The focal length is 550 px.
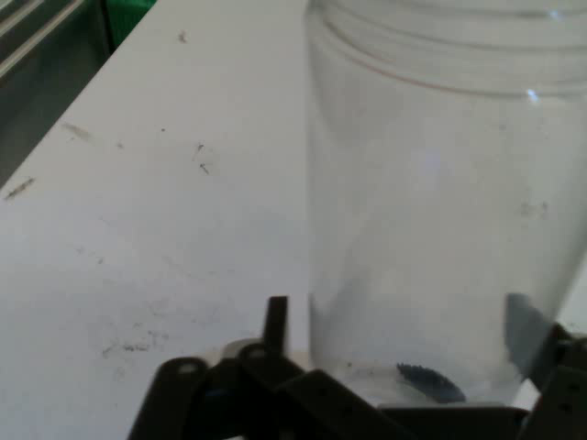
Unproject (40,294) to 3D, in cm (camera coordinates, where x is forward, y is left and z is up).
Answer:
(25.5, 11.5, -3.4)

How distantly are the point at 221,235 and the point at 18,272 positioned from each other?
0.096m

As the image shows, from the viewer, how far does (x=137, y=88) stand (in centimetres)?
38.0

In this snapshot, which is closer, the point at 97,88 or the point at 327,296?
the point at 327,296

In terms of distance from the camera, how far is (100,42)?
2.412 feet

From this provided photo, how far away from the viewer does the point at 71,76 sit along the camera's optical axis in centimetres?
70.7

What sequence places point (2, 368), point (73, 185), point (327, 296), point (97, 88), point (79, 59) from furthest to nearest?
point (79, 59) → point (97, 88) → point (73, 185) → point (327, 296) → point (2, 368)

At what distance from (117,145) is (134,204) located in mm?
55

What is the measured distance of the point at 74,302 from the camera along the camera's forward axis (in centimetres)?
25.3

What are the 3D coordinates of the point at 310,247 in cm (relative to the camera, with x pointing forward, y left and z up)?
(28.4, -0.9, -1.4)

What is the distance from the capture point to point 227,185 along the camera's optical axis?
0.314 meters

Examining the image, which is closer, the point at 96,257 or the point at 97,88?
the point at 96,257

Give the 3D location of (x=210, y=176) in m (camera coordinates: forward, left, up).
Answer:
(0.319, 0.048, 0.025)

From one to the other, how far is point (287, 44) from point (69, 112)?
6.74 inches

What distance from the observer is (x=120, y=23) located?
2.245 ft

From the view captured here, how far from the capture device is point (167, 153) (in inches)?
13.07

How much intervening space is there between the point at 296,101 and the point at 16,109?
386 mm

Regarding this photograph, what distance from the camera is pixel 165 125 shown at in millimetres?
352

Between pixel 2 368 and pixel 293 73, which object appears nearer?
pixel 2 368

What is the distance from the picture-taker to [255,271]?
270 mm

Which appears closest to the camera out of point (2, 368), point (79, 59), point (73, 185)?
point (2, 368)

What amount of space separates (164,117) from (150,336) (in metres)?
0.165

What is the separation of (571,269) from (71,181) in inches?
10.46
